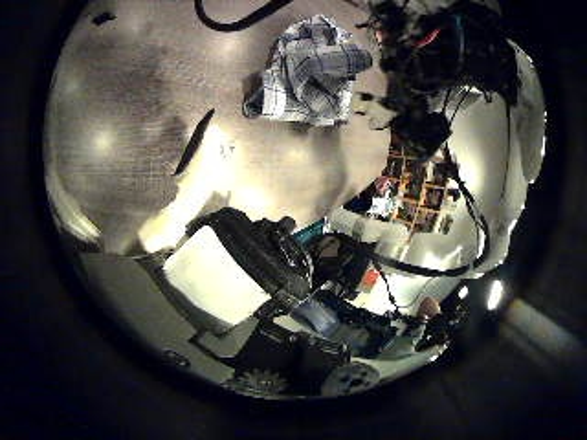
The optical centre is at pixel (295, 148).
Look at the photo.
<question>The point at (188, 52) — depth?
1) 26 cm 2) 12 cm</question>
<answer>2</answer>
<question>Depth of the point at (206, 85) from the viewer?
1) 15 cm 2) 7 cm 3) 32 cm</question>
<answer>1</answer>
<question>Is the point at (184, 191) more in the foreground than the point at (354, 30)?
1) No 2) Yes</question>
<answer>2</answer>
